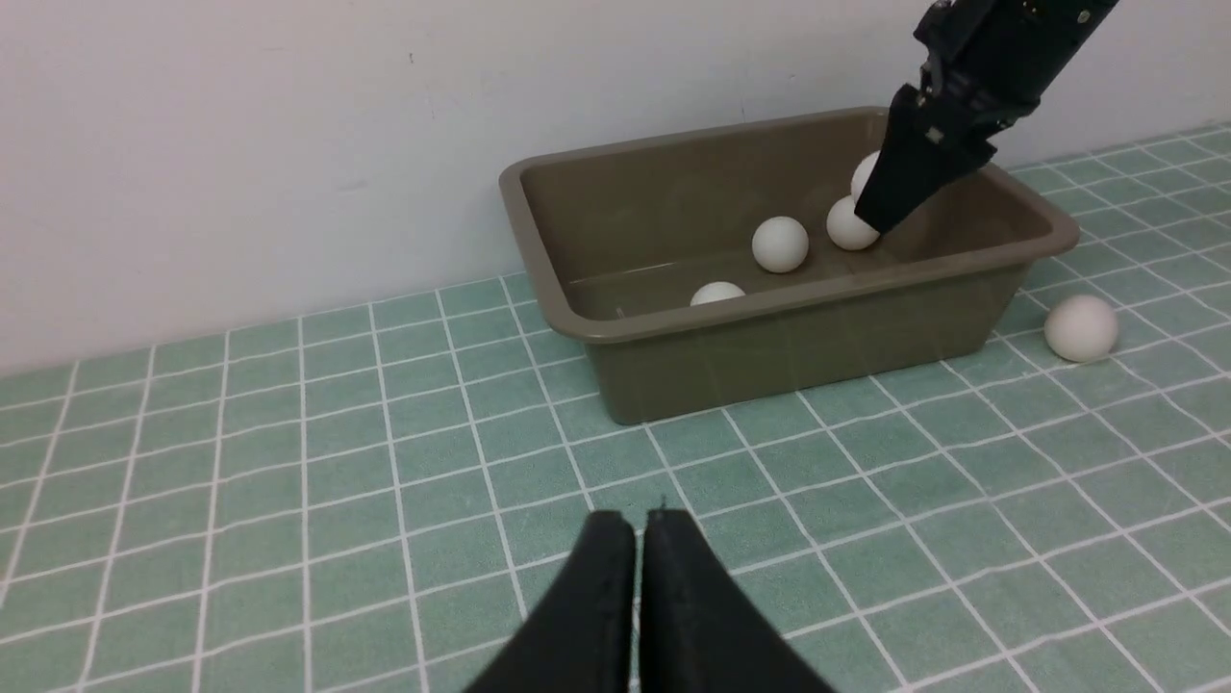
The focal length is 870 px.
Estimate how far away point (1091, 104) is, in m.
0.74
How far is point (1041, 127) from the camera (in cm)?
73.5
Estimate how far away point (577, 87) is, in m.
0.59
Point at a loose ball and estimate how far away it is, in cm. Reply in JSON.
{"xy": [1082, 328], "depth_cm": 51.2}
